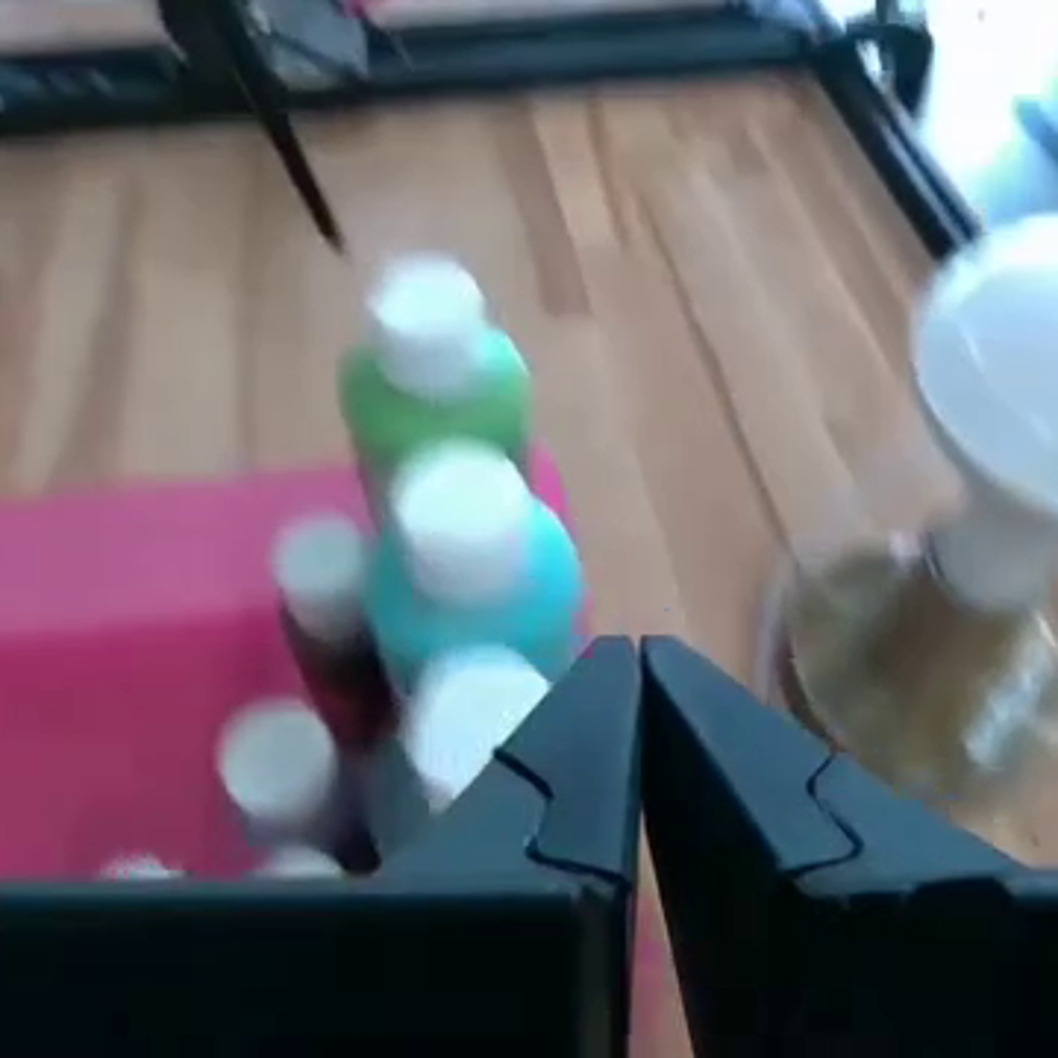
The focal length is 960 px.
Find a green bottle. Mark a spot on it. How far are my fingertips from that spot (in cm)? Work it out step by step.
Where the fingertips would meet: at (657, 685), depth ≈ 10.9 cm
Green bottle: at (436, 380), depth ≈ 23.3 cm
Forward = object depth - fingertip depth = 23.3 - 10.9 = 12.4 cm
Right of the fingertips ≈ -4.2 cm
Down from the fingertips ≈ -5.3 cm
Distance = √(forward² + right² + down²) = √(12.4² + (-4.2)² + (-5.3)²) = 14.1 cm
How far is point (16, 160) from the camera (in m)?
0.541
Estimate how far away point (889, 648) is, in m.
0.324
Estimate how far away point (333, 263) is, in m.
0.492
